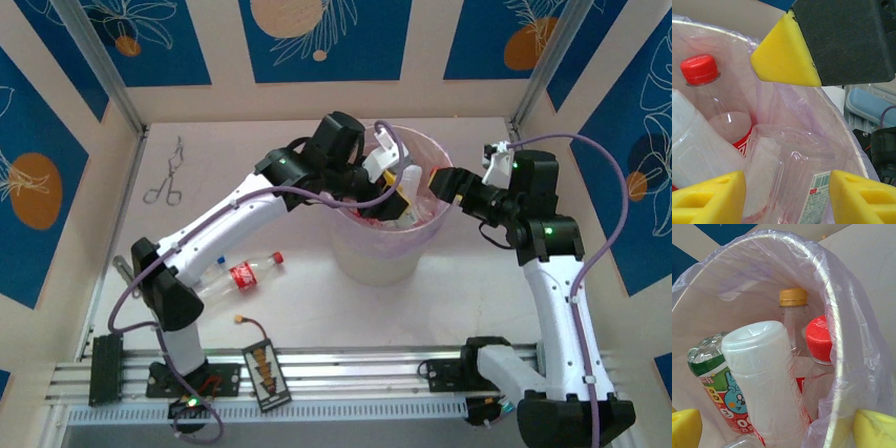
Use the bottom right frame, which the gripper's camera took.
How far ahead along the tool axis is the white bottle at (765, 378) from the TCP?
5.6 centimetres.
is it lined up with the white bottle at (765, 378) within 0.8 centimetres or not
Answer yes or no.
No.
